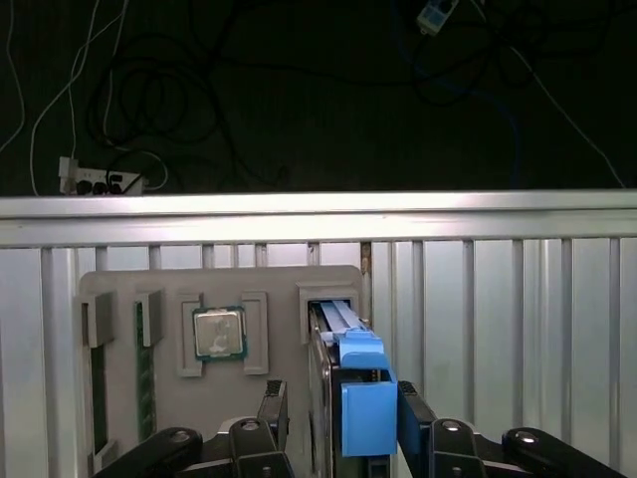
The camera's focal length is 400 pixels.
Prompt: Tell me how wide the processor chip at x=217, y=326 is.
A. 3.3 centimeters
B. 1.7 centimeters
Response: A. 3.3 centimeters

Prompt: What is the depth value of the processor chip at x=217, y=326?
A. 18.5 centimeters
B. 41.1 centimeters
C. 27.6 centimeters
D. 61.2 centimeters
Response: C. 27.6 centimeters

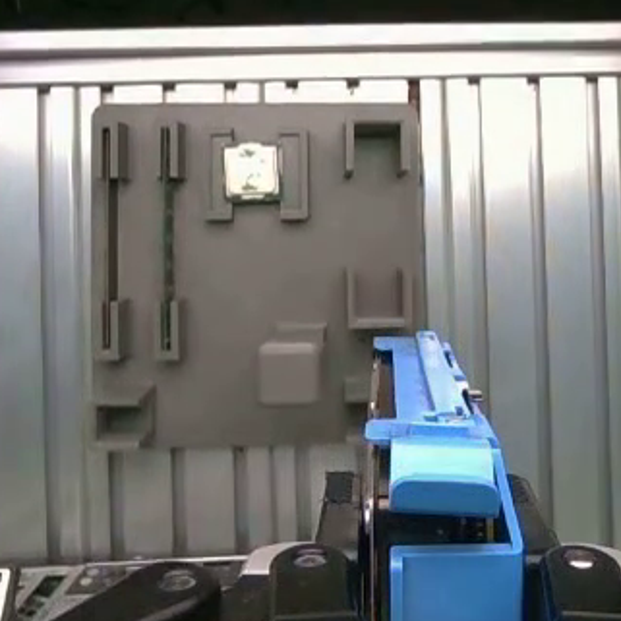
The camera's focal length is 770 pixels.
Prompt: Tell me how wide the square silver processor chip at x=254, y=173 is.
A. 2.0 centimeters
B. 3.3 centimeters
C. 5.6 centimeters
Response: B. 3.3 centimeters

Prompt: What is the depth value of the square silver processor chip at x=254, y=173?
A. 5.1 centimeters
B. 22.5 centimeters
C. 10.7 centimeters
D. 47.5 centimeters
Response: D. 47.5 centimeters

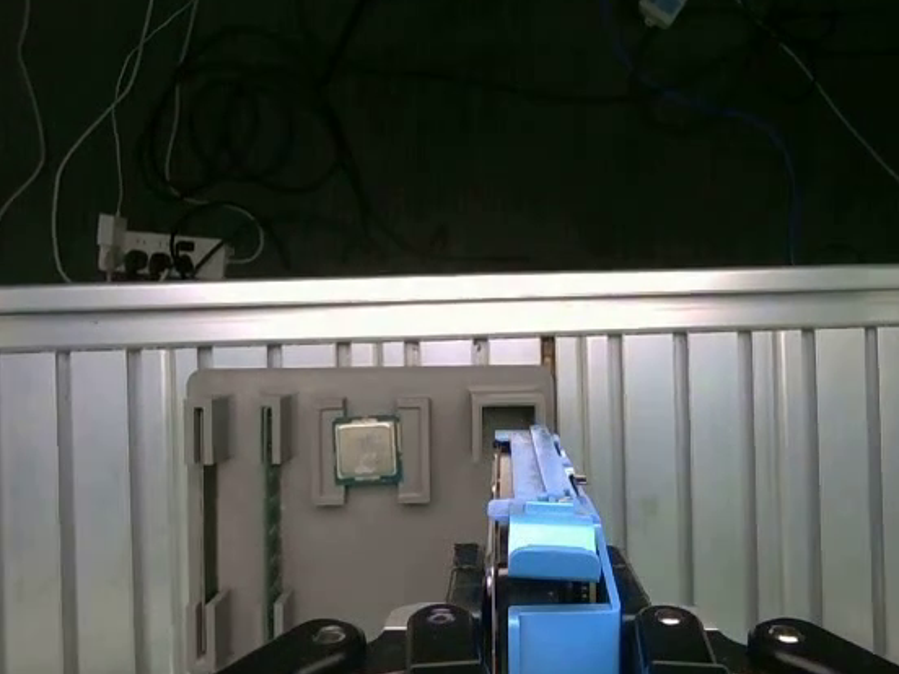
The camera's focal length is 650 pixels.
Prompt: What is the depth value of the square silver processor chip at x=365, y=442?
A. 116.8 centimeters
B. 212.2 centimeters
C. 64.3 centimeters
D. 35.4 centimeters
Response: D. 35.4 centimeters

